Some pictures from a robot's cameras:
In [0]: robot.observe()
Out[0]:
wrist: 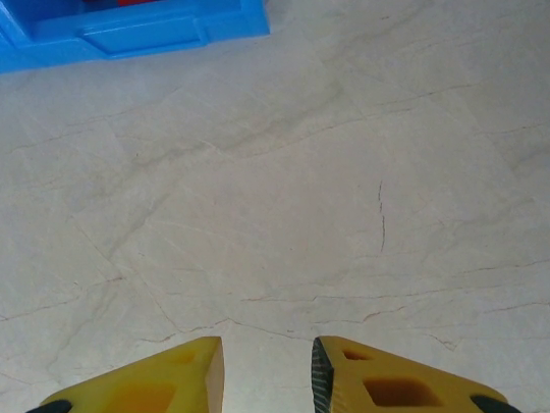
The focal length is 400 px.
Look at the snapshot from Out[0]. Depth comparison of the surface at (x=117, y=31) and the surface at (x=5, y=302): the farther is the surface at (x=5, y=302).
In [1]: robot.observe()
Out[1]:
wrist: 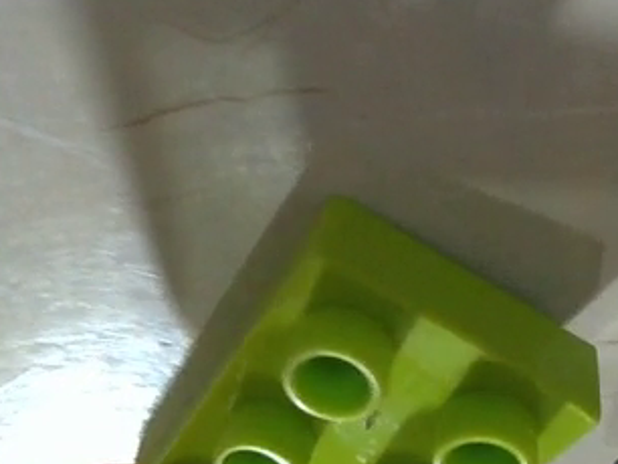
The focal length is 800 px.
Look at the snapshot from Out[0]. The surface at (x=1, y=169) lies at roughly 29cm from the camera.
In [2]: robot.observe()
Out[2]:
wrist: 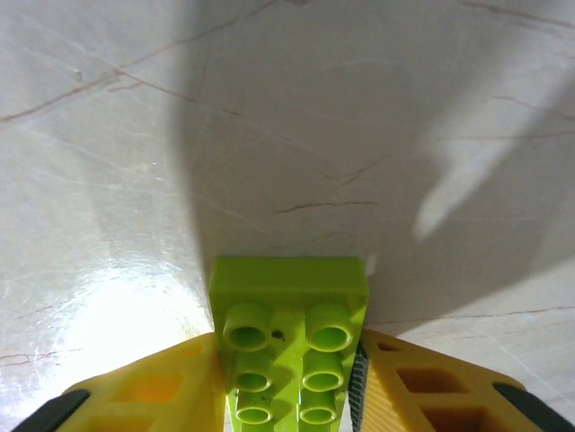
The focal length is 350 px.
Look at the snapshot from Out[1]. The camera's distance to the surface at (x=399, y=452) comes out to 8cm.
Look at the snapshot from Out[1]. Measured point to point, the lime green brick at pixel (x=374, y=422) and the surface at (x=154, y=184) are 3cm apart.
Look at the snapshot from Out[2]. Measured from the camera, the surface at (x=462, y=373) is 7cm away.
